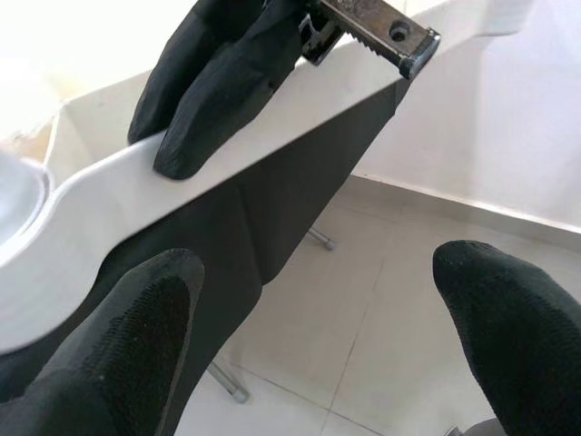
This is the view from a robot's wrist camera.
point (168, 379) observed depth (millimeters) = 73
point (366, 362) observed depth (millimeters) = 850
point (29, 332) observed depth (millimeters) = 146
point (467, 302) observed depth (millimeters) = 83
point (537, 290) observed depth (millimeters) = 71
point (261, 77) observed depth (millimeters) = 133
